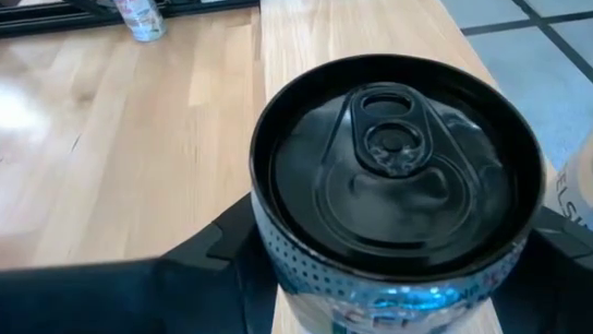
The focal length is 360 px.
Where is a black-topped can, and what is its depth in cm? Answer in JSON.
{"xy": [397, 166], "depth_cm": 7.3}
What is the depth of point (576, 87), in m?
1.665
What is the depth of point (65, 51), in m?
0.606
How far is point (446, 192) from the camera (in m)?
0.072
